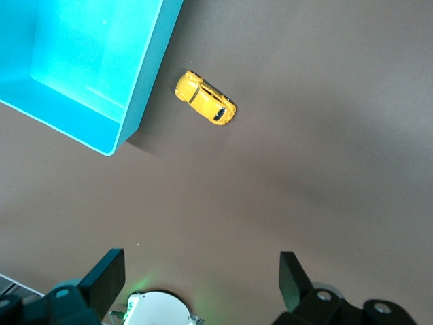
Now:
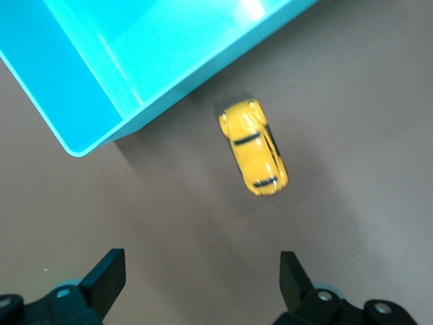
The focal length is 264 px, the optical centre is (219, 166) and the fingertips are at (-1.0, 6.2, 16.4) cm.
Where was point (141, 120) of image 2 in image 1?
[132, 119]
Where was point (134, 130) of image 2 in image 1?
[136, 129]
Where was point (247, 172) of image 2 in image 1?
[206, 114]
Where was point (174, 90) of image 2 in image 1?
[138, 89]
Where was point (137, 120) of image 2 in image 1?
[130, 120]
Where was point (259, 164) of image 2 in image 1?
[208, 105]
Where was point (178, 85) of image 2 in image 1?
[137, 84]
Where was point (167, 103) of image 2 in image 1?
[141, 101]
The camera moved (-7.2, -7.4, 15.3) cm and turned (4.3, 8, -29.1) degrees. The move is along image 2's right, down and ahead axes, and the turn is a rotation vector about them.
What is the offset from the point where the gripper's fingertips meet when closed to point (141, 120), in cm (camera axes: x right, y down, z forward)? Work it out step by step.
In image 1: (132, 119)
Lens distortion: small
With the camera's turn undone = (132, 119) rotated by (-4.3, -8, 29.1) degrees = (123, 90)
Parallax in y = 90 - 120 = -30 px
Pixels from centre = 90 - 166 = -76 px
Depth = (focal length * move down - pixels from centre * move ahead) / parallax = (264 * (-7.4) - (-76) * 15.3) / (-30) = (-1953.6 - (-1162.8)) / (-30) = -790.8 / (-30) = 26.4 cm
Right of the camera = (x - centre x) * depth / focal length = (141 - 219) * 26.4 / 264 = -7.8 cm
Down from the camera = (y - centre y) * depth / focal length = (120 - 166) * 26.4 / 264 = -4.6 cm
From the fingertips = (right, down, depth) - fingertips = (-7.8, -4.6, 26.4) - (-1.0, 6.2, 16.4) = (-6.8, -10.8, 10.0) cm
Between the fingers? no
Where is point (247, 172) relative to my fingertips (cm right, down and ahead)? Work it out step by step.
In image 1: (206, 114)
Lens distortion: small
With the camera's turn undone = (206, 114) rotated by (-4.3, -8, 29.1) degrees = (193, 124)
Parallax in x = 193 - 247 = -54 px
Pixels from centre = 193 - 219 = -26 px
Depth = (focal length * move right - pixels from centre * move ahead) / parallax = (264 * (-7.2) - (-26) * 15.3) / (-54) = (-1900.8 - (-397.8)) / (-54) = -1503 / (-54) = 27.8 cm
Right of the camera = (x - centre x) * depth / focal length = (247 - 219) * 27.8 / 264 = 2.9 cm
Down from the camera = (y - centre y) * depth / focal length = (172 - 166) * 27.8 / 264 = 0.6 cm
From the fingertips = (right, down, depth) - fingertips = (2.9, 0.6, 27.8) - (-1.0, 6.2, 16.4) = (3.9, -5.6, 11.4) cm
Between the fingers? no
